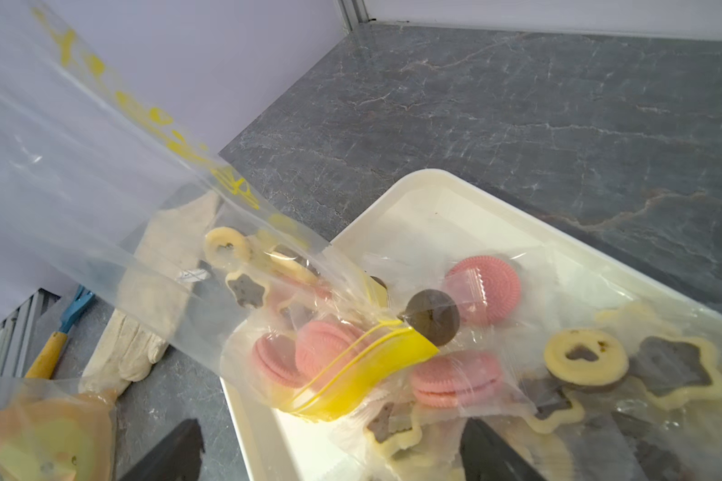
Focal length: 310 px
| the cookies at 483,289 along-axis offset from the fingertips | 10 centimeters. |
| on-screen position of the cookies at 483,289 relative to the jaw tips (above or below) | Above. |
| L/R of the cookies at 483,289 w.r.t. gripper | Right. |
